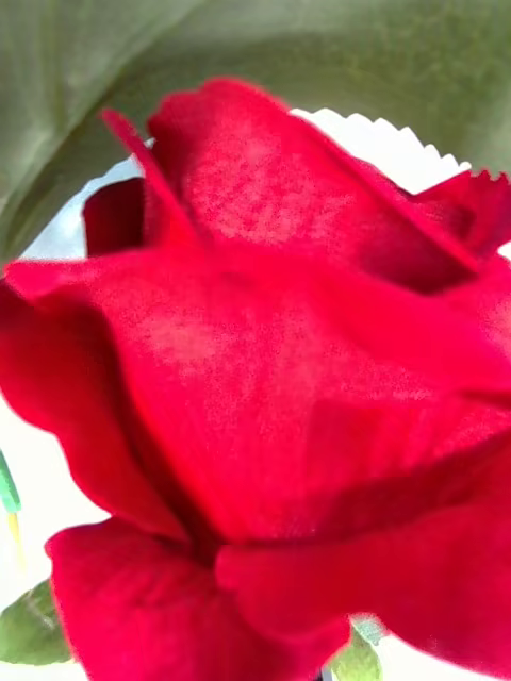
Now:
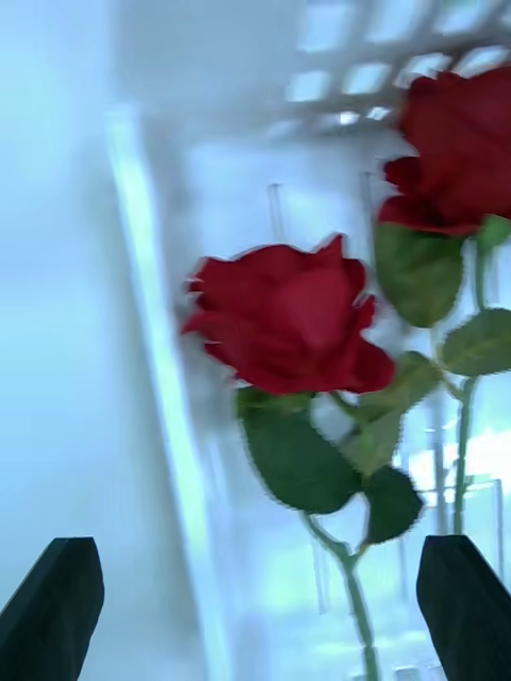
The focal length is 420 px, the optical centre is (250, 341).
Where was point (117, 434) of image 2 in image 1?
out of view
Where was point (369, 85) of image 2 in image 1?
out of view
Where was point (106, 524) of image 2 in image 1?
out of view
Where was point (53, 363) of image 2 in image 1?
out of view
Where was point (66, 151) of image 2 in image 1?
out of view
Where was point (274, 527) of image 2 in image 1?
out of view
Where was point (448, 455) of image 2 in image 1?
out of view
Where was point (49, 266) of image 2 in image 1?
out of view
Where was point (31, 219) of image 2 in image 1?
out of view
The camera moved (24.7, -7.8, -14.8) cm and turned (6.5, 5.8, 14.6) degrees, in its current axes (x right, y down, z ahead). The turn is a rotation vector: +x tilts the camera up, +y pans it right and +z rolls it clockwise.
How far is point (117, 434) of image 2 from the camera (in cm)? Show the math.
Same point in image 1: out of view, so can't triangulate
Depth by eye ≈ 24.3 cm
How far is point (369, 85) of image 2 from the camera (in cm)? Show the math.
Same point in image 1: out of view, so can't triangulate
Depth by eye ≈ 18.4 cm
